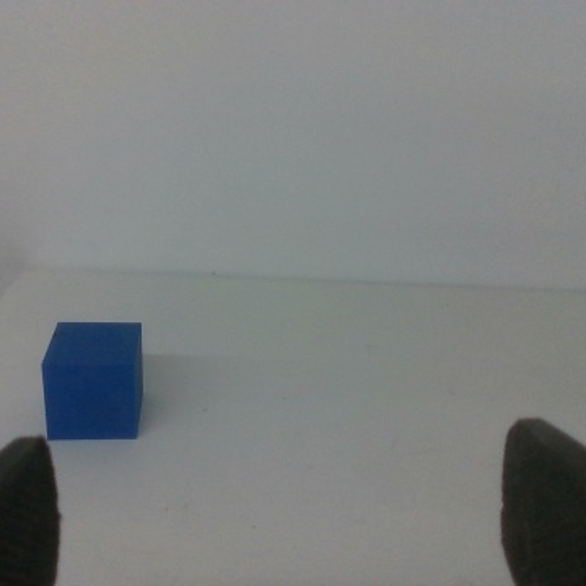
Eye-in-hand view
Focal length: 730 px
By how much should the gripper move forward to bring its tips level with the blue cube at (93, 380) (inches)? Close to 10.7 inches.
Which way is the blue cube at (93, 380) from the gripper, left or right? For the blue cube at (93, 380), it's left.
